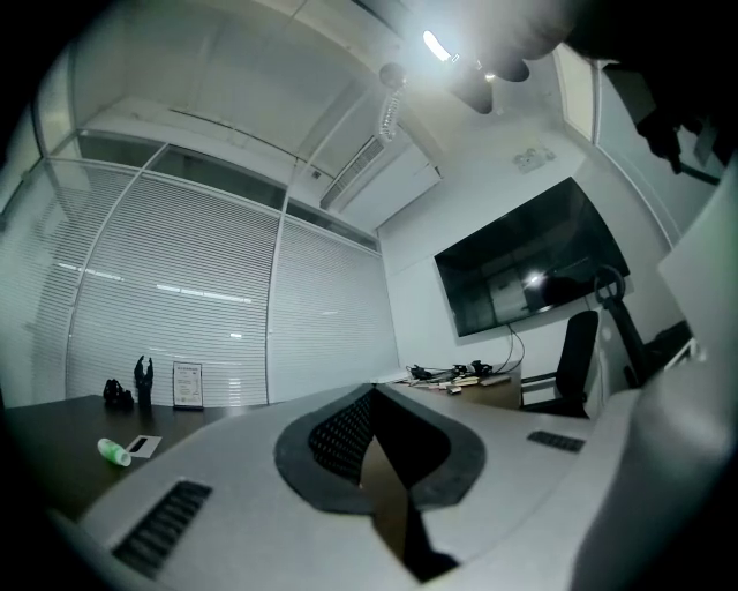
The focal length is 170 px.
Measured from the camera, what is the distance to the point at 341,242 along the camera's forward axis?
1.789m

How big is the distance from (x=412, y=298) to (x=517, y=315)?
1.024 meters

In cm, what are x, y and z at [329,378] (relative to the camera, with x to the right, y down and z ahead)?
(-32.9, 60.4, 121.5)

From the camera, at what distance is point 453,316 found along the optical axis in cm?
129.0

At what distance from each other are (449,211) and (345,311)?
1.453 metres

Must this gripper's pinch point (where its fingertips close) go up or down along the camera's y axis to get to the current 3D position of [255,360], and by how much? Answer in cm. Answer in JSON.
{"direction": "down", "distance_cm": 33.6}

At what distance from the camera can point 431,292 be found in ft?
5.438

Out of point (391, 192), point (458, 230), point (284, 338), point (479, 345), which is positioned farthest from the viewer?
point (391, 192)

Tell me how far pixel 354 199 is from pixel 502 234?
147.2cm

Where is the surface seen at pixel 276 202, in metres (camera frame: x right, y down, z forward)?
(-0.897, -0.880, 1.374)

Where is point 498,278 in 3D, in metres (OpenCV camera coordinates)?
(0.866, -0.130, 1.047)

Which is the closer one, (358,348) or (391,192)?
(358,348)

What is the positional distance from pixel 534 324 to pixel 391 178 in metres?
1.766

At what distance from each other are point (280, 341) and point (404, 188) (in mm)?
1814

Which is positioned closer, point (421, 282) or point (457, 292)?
point (457, 292)

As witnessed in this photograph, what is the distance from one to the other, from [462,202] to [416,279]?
93.5 cm

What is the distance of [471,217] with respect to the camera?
1.441m

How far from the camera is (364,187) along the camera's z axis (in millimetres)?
1623

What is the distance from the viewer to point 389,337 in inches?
71.76

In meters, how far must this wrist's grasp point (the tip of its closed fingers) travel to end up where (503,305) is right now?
1.252

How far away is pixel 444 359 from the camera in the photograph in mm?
1456

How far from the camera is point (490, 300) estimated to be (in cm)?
108.2

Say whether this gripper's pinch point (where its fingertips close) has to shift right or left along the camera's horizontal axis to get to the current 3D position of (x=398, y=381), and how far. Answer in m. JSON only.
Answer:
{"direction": "right", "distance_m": 0.185}

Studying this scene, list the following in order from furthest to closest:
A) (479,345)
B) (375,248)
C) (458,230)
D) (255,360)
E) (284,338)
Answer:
1. (375,248)
2. (458,230)
3. (479,345)
4. (284,338)
5. (255,360)

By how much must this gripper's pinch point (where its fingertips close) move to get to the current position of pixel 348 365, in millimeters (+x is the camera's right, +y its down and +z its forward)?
(-208, 505, 1260)

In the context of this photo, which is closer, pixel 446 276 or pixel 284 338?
pixel 284 338

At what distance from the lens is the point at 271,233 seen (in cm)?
125.4
